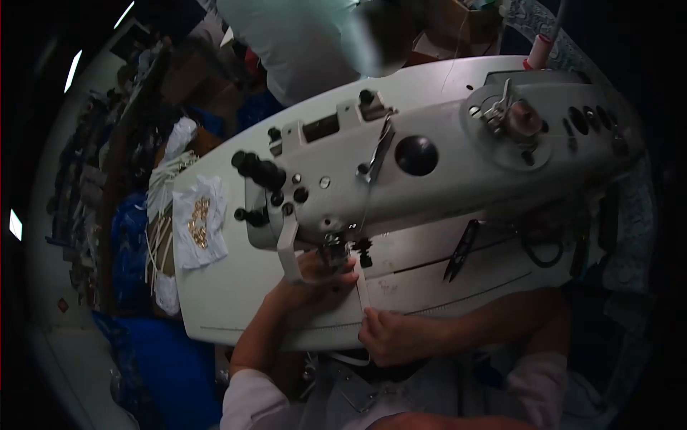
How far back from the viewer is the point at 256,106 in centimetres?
120.9

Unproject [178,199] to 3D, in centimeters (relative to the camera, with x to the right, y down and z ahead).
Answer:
(-43.8, -4.3, 46.4)

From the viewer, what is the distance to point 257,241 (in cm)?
16.5

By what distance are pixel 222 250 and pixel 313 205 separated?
0.401 meters

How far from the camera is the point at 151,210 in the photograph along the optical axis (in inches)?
34.15

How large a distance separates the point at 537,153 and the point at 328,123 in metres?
0.168

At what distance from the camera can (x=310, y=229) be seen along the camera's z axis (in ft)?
0.502

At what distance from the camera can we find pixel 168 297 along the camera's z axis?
2.160 feet

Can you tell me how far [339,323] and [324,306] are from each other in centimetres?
4.1

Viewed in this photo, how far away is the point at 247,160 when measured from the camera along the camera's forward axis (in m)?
0.127

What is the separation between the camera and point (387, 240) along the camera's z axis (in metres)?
0.346

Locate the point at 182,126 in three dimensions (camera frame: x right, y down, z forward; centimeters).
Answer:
(-82.4, -45.9, 83.7)

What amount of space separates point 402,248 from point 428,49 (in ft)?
3.780

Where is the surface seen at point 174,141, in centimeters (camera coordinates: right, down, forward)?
(-85.8, -38.0, 82.4)

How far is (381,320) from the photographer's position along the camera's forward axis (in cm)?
27.7

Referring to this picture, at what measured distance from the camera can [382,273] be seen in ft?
1.129
